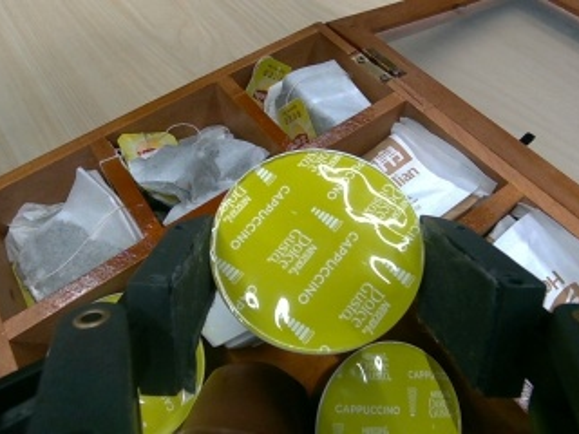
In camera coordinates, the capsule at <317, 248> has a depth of 0.087 metres.
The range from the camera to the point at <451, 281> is 0.079 metres.
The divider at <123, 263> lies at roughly 0.140 metres from the camera.
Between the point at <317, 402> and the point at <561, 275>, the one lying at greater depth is the point at <561, 275>.
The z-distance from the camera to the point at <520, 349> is 0.069 metres.
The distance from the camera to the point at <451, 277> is 0.079 metres.
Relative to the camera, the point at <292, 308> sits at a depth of 0.083 metres.
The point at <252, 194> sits 0.091 metres from the camera.
